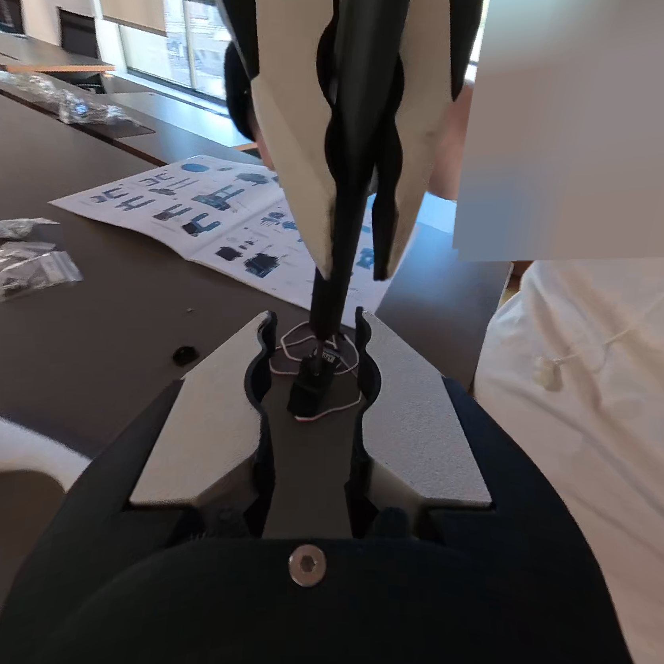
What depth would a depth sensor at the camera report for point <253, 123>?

145 mm

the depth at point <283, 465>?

204 mm

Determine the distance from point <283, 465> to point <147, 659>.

171 mm

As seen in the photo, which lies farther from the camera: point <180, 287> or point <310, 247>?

point <180, 287>

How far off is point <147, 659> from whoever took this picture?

39 mm

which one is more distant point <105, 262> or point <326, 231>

point <105, 262>

